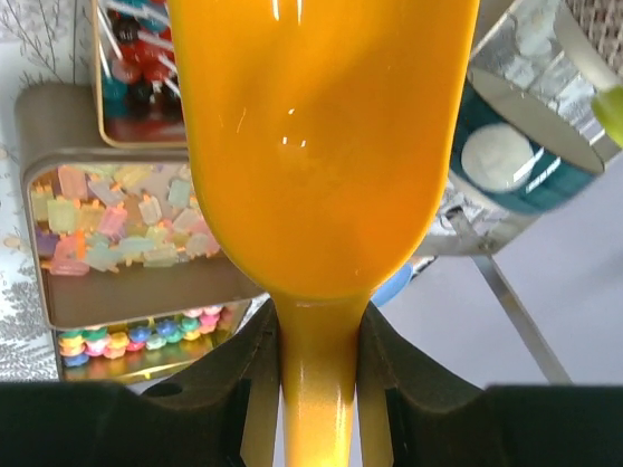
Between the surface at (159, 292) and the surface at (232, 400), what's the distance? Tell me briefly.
Best guess: 35.1 centimetres.

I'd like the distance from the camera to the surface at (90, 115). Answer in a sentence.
The camera is 23.9 centimetres from the surface at (90, 115).

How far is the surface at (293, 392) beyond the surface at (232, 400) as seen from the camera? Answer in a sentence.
I'd say 5.5 centimetres.

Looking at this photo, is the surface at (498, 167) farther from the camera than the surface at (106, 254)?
no

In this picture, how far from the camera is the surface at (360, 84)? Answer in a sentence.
It's 10.1 centimetres away.

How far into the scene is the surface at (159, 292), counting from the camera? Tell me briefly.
39.1 centimetres, roughly.

